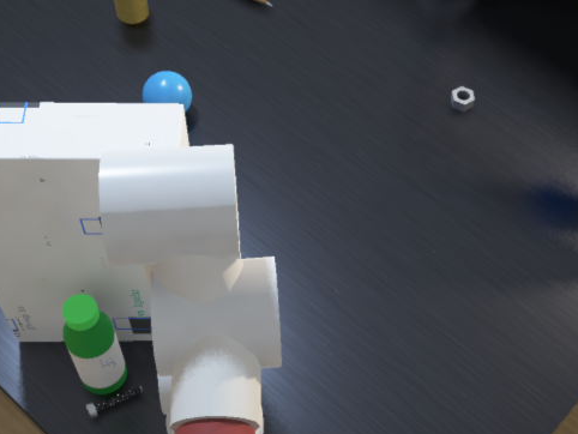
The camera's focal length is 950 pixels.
Give the depth of the bottle at x=92, y=345 relative to the camera. Round it.
34 in.
Range to the nut at x=464, y=95? Round it.
46 in.
Which is nearer to the camera, would you say: point x=118, y=190 or point x=139, y=41?
Point x=118, y=190.
How far is point x=563, y=374 from me, looking through this camera? Round it.
38 in.
Can you tell if point x=108, y=303 is more than 20 in away from the camera? (yes/no)
Yes.
What is the distance between the camera and point x=178, y=233? Round it.
21 in.
